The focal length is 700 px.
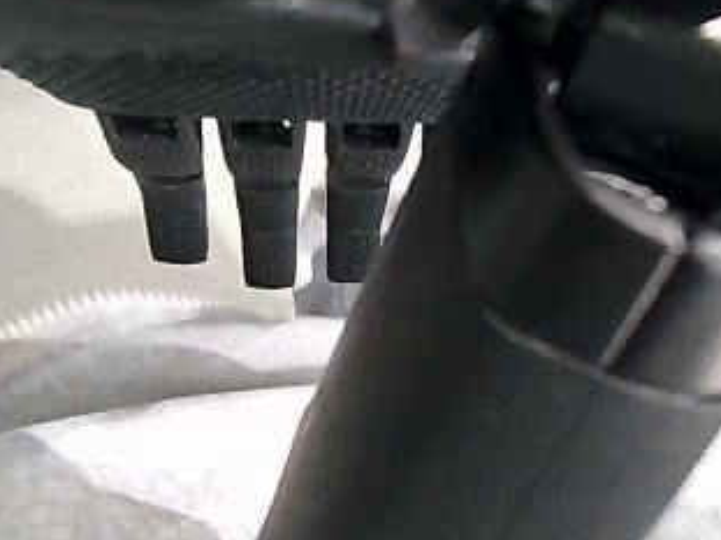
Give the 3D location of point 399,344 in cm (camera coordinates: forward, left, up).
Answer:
(6.6, -0.4, -0.7)

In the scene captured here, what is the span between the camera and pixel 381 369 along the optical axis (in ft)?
0.224

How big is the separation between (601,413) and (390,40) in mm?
35

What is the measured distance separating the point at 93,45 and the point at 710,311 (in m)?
0.054

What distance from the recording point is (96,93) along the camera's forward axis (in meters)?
0.072

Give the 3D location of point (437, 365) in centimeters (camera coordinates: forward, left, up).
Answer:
(6.3, -0.7, -0.9)

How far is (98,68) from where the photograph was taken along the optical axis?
0.212ft

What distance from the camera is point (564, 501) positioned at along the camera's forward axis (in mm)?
65

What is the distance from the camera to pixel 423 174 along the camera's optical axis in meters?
0.065

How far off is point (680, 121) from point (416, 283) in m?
0.024

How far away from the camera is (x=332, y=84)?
68mm

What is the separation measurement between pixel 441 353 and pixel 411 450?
11 millimetres

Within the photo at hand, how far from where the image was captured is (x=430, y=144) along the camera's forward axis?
0.065m

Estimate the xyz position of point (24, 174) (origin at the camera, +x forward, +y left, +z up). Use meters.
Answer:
(0.424, 0.203, 0.057)

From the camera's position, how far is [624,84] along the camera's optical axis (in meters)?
0.055

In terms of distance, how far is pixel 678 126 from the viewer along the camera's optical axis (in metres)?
0.056

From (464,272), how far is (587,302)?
10 millimetres

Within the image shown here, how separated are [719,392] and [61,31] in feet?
0.202
